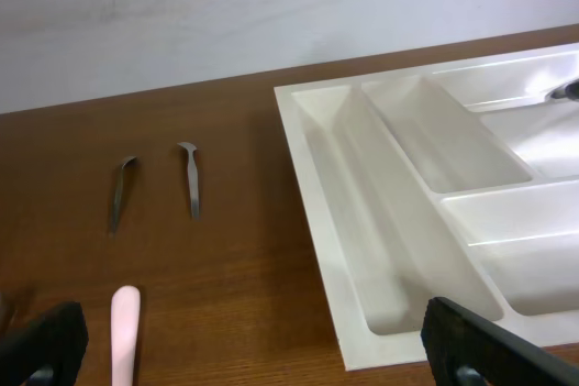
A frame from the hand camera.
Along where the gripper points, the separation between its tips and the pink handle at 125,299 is 0.138 meters.
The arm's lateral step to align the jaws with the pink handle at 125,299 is 0.101 meters left.
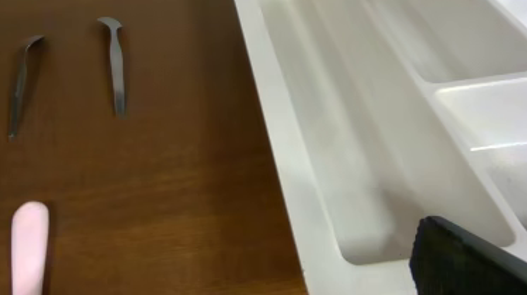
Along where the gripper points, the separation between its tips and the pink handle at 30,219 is 0.138 meters.
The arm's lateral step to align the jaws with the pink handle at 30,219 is 0.101 meters left.
